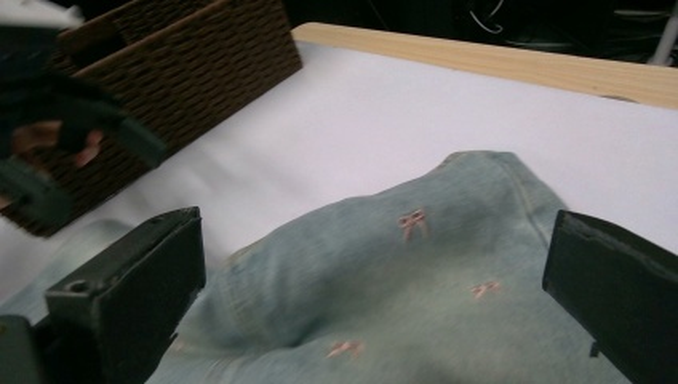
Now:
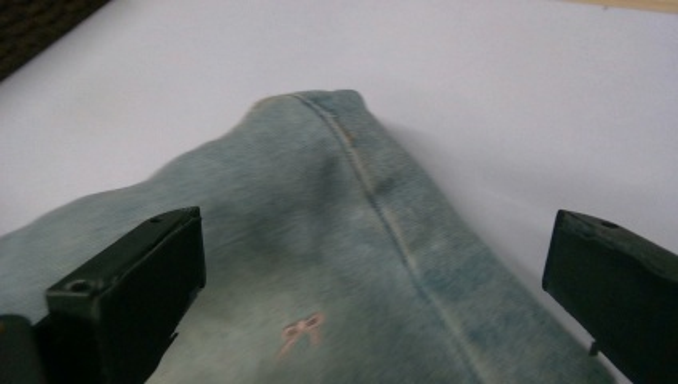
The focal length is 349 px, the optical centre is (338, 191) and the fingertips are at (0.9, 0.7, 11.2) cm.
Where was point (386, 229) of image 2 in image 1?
[539, 236]
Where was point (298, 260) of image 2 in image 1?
[480, 249]
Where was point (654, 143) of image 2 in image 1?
out of view
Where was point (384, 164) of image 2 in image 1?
[539, 197]
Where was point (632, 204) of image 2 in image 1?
out of view
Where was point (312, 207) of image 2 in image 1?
[496, 216]
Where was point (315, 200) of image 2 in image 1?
[498, 213]
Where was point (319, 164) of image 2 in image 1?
[503, 191]
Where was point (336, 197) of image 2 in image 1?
[508, 213]
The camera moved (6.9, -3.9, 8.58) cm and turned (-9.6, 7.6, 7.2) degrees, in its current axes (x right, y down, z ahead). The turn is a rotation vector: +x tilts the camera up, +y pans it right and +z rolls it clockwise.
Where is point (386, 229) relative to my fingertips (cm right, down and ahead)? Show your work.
Same point in image 1: (539, 236)
Lens distortion: small
Without the rotation = (539, 236) rotated by (9.6, -7.6, -7.2) degrees = (481, 155)
Shift in x = 481 - 386 = 95 px
Pixels from centre = 481 - 338 = 143 px
Depth = (focal length * move right - pixels from centre * move ahead) / shift = (349 * 6.9 - 143 * 8.58) / 95 = (2408.1 - 1226.94) / 95 = 1181.16 / 95 = 12.4 cm
Right of the camera = (x - centre x) * depth / focal length = (386 - 338) * 12.4 / 349 = 1.7 cm
Down from the camera = (y - centre y) * depth / focal length = (229 - 191) * 12.4 / 349 = 1.4 cm
Offset = (right, down, depth) - fingertips = (1.7, 1.4, 12.4) - (0.9, 0.7, 11.2) = (0.8, 0.7, 1.2) cm
If I closed now, would that point be between the fingertips? maybe
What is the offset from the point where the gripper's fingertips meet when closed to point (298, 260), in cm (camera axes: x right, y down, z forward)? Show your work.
Same point in image 1: (480, 249)
Lens distortion: small
Without the rotation = (480, 249) rotated by (9.6, -7.6, -7.2) degrees = (430, 174)
Shift in x = 430 - 298 = 132 px
Pixels from centre = 430 - 338 = 92 px
Depth = (focal length * move right - pixels from centre * move ahead) / shift = (349 * 6.9 - 92 * 8.58) / 132 = (2408.1 - 789.36) / 132 = 1618.74 / 132 = 12.3 cm
Right of the camera = (x - centre x) * depth / focal length = (298 - 338) * 12.3 / 349 = -1.4 cm
Down from the camera = (y - centre y) * depth / focal length = (260 - 191) * 12.3 / 349 = 2.4 cm
Offset = (right, down, depth) - fingertips = (-1.4, 2.4, 12.3) - (0.9, 0.7, 11.2) = (-2.3, 1.7, 1.1) cm
If I closed now, would that point be between the fingertips? no
